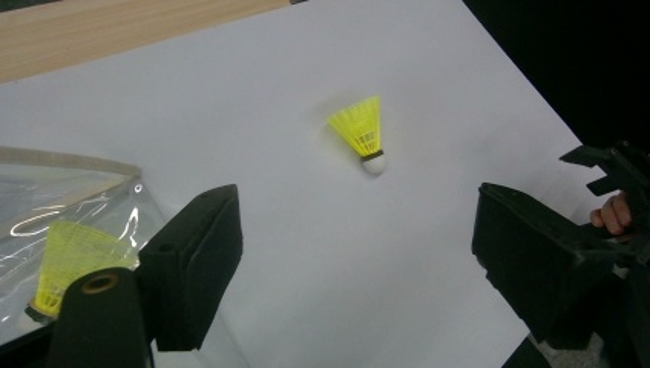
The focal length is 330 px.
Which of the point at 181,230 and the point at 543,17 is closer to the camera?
the point at 181,230

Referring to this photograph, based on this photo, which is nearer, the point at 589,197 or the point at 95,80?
the point at 95,80

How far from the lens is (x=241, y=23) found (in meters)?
0.40

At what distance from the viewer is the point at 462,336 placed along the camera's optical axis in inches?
13.82

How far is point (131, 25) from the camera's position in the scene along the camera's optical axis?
14.92 inches

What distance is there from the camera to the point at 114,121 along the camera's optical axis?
32.0 cm

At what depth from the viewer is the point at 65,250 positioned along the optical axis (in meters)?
0.24

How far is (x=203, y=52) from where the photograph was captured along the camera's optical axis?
374 millimetres

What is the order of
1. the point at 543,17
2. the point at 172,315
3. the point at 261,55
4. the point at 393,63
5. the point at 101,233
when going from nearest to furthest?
the point at 172,315 < the point at 101,233 < the point at 261,55 < the point at 393,63 < the point at 543,17

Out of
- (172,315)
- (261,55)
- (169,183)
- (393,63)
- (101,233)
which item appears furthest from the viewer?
(393,63)

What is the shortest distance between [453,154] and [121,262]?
15.18 inches

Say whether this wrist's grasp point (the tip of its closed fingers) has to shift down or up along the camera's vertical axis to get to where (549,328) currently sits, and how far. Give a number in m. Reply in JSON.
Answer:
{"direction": "down", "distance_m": 0.023}

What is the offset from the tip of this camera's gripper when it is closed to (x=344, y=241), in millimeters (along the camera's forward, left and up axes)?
(235, -11, -54)

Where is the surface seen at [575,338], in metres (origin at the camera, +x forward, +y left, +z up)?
(0.068, -0.052, -0.032)

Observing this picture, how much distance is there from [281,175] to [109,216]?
0.16 m

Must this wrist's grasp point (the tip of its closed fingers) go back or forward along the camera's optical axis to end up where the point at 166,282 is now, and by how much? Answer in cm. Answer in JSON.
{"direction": "back", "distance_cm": 4.9}

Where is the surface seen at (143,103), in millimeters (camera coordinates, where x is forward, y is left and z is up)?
(334, 183, 81)

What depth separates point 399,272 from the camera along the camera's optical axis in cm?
35.4

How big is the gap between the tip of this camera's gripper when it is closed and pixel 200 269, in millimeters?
58

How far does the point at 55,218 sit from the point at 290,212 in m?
0.20

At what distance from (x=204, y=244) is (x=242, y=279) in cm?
25.1

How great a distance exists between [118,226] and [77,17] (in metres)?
0.25

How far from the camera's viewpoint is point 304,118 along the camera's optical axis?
0.38m

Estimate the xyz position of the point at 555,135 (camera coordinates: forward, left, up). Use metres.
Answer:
(0.503, -0.355, 0.073)

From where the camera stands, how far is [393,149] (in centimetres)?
40.6

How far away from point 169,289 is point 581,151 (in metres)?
0.40

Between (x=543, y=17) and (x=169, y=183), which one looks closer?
(x=169, y=183)
